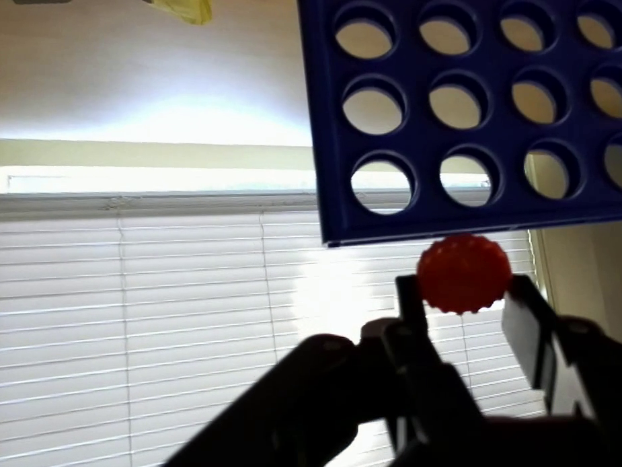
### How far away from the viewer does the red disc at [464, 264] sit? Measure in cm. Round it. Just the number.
16

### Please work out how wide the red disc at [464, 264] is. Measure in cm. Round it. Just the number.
3

